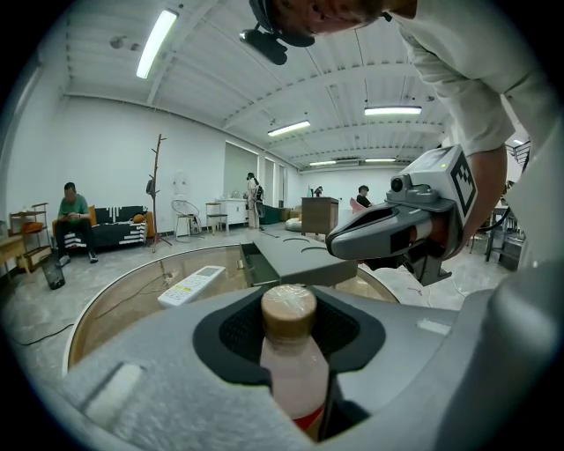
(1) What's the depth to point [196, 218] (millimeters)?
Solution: 2718
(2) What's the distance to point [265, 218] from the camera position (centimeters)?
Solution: 434.8
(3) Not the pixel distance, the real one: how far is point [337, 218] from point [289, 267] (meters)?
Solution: 2.416
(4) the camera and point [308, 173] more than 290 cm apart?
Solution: Yes.
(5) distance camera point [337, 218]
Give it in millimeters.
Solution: 2425
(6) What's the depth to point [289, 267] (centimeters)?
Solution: 23.7
